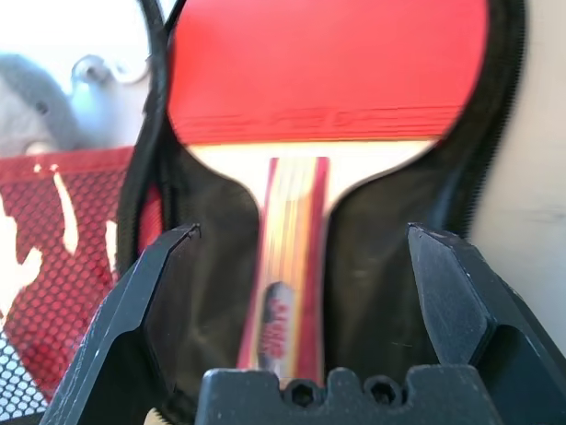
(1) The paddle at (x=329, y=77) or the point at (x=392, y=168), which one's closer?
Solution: It's the point at (x=392, y=168).
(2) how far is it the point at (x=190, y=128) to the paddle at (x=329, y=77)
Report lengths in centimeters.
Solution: I get 8 cm.
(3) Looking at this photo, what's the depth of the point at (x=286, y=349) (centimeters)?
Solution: Depth: 14 cm.
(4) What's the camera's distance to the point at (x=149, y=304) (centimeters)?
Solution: I'd estimate 8 cm.
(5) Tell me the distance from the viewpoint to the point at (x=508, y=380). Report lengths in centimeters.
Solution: It's roughly 7 cm from the lens.
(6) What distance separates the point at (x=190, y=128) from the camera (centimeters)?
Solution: The point at (x=190, y=128) sits about 19 cm away.
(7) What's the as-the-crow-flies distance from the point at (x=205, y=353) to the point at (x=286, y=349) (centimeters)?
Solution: Straight line: 4 cm.
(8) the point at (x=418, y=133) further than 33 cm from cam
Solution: no
